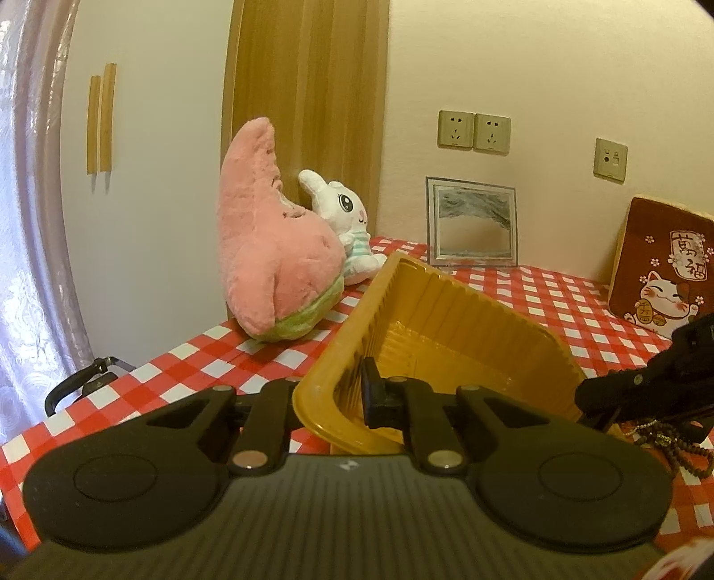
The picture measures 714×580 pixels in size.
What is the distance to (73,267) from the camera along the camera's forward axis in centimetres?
73.9

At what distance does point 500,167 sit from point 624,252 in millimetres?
343

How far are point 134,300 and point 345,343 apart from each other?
59.7 cm

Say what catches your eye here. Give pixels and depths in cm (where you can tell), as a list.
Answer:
- lucky-cat cushion [664,272]
- pink plush star [272,250]: 30.0 cm

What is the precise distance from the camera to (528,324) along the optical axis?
0.308 meters

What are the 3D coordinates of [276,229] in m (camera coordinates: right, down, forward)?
(-0.069, -0.051, 0.316)

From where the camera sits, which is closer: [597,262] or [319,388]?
[319,388]

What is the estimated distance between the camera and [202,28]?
1.034 feet

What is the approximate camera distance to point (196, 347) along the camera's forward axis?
0.332 metres

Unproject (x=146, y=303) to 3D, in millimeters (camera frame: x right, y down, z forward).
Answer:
(-378, 40, 544)

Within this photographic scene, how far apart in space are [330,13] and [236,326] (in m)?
0.530

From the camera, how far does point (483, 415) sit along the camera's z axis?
0.248 ft

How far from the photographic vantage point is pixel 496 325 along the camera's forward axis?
1.039 feet

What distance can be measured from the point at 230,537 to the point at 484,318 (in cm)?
32.2

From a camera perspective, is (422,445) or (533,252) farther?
(533,252)

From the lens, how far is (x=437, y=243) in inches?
24.20

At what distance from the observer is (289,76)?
15.77 inches

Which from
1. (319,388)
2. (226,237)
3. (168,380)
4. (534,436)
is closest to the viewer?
(534,436)
